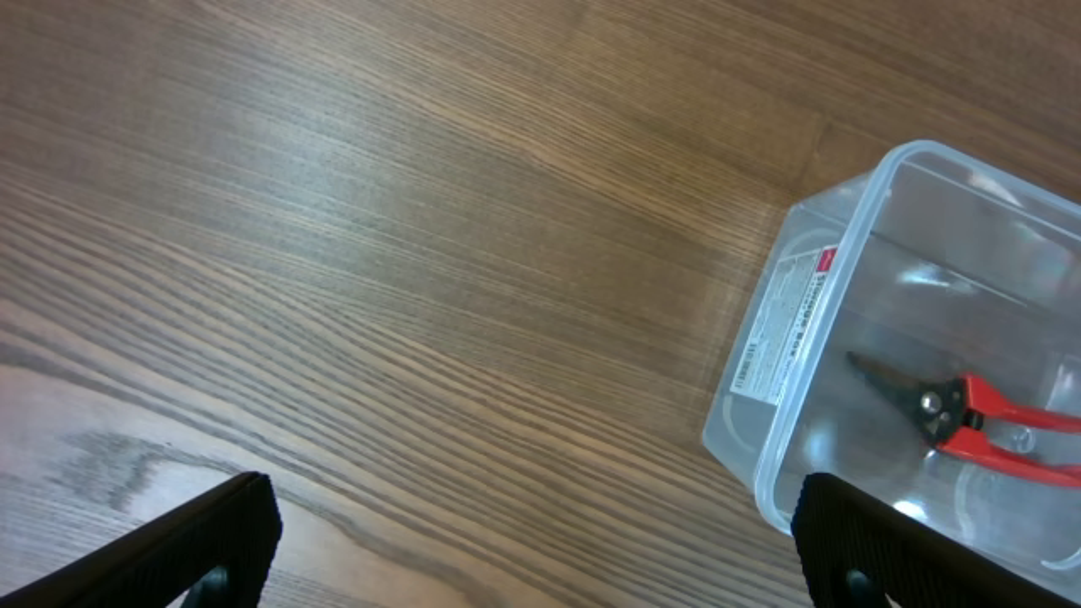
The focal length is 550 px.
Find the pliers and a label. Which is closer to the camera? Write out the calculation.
Pliers: at (948, 407), depth ≈ 32.8 cm
Label: at (801, 271), depth ≈ 26.4 cm
Comparison: 26.4 < 32.8
Closer to the camera: label
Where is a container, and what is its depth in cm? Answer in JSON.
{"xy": [921, 276], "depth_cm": 34.2}
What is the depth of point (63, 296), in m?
0.30
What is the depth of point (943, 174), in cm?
28.0
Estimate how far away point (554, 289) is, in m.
0.32
